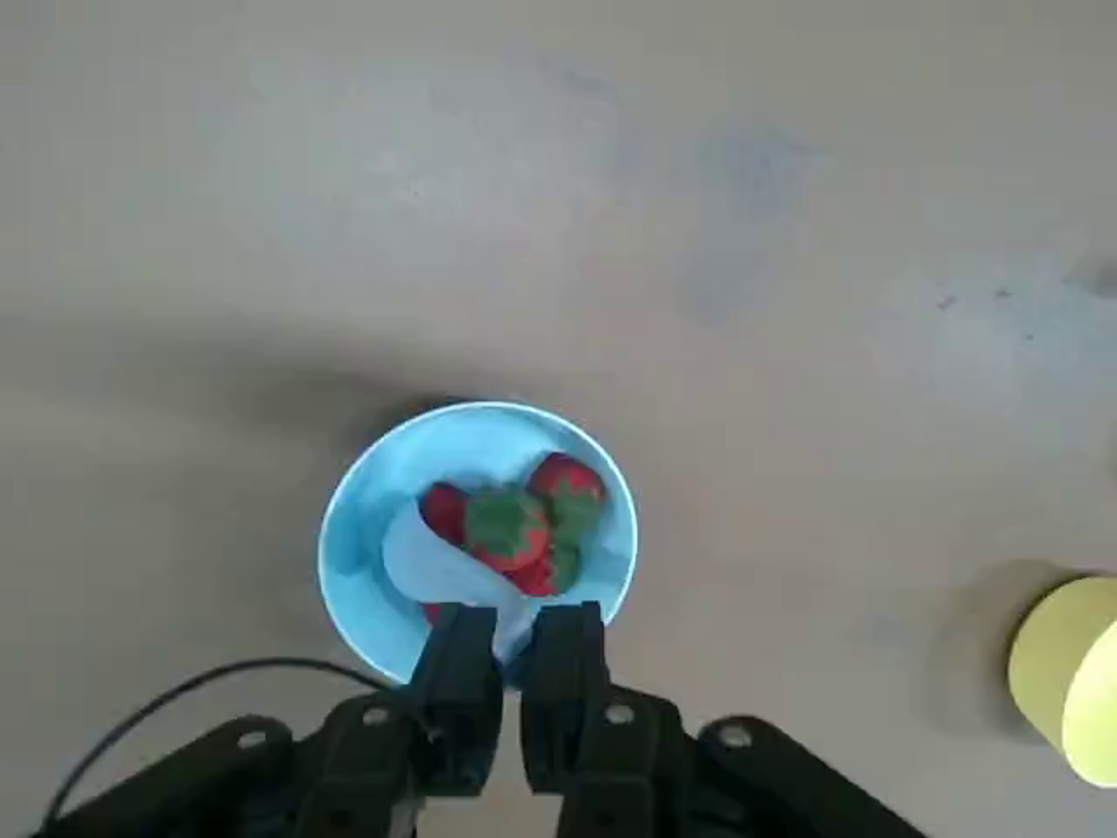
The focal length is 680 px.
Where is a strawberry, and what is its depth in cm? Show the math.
Pixel: (507, 519)
Edge pixels: (465, 529), (548, 529)
Span in pixels = 548 - 465 = 83 px
Actual span ~ 3.2 cm
Distance from the camera = focal length * actual span / span in pixels = 680 * 3.2 / 83 = 26.2 cm
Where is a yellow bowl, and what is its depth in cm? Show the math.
Pixel: (1065, 646)
Edge pixels: (1062, 587), (1062, 753)
Span in pixels = 753 - 587 = 166 px
Actual span ~ 8.9 cm
Distance from the camera = focal length * actual span / span in pixels = 680 * 8.9 / 166 = 36.5 cm
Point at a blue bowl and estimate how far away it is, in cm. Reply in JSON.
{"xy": [472, 444], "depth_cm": 27.8}
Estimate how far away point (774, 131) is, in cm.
29.1
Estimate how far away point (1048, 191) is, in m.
0.332
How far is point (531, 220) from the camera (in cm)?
27.5
